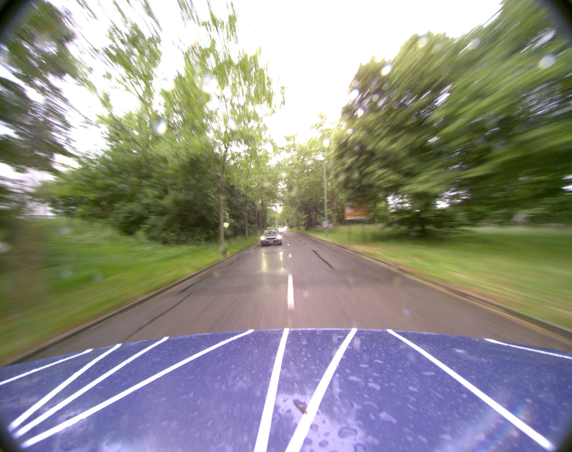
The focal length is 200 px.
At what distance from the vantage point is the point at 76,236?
1239cm

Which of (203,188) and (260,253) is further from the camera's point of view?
(203,188)

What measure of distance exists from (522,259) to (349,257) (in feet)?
19.8

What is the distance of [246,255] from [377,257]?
7.72m

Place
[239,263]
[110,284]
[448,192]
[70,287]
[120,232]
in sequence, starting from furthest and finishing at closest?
[120,232] → [239,263] → [448,192] → [110,284] → [70,287]

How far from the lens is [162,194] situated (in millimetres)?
15913

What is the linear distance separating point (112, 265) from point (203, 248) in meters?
5.60

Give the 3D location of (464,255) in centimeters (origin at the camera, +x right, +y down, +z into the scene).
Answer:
(663, 100, 751)

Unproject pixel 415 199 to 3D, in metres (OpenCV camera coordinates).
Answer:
(6.22, -1.40, 9.72)

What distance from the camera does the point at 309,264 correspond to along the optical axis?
9123mm

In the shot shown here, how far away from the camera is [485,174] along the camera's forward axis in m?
6.32

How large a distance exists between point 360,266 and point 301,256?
12.4ft

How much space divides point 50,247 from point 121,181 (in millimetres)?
6596

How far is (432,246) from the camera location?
10.1 metres

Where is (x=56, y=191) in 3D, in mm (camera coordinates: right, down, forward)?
(-18656, -3016, 16252)

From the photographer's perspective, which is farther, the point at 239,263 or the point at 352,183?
the point at 352,183

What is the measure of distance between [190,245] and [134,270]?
694 centimetres

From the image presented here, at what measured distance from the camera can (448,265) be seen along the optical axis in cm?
648

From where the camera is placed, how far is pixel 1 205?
357 inches

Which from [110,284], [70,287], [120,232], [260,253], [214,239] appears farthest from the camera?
[214,239]

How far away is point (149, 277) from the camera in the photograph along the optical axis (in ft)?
22.0

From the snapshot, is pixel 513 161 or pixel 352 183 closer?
pixel 513 161

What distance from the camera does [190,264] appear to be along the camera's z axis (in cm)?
885
